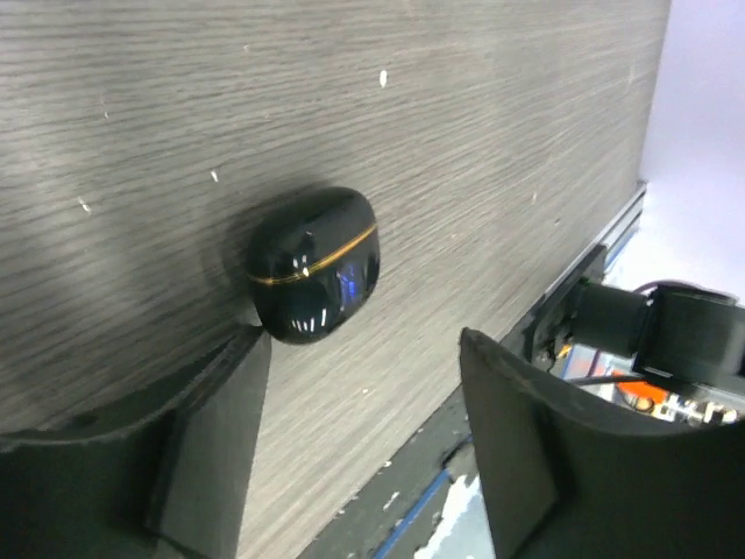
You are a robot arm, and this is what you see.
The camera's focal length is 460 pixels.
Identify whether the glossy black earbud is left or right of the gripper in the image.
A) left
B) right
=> A
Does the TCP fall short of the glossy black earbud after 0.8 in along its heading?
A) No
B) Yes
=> A
